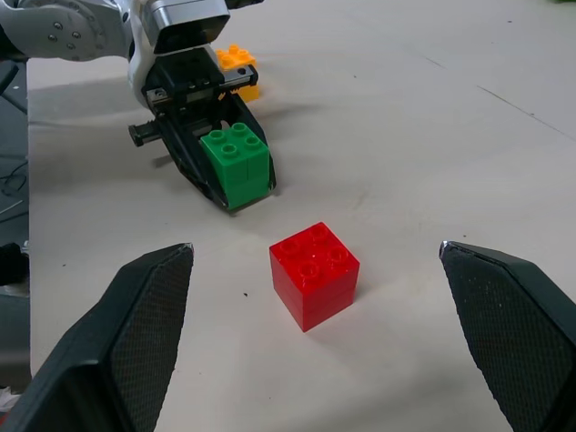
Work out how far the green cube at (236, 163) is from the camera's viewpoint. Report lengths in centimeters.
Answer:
20.5
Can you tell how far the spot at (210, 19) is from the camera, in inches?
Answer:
7.5
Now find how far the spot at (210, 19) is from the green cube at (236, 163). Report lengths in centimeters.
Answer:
7.7
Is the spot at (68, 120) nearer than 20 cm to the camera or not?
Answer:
no
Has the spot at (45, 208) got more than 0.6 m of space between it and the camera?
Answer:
no
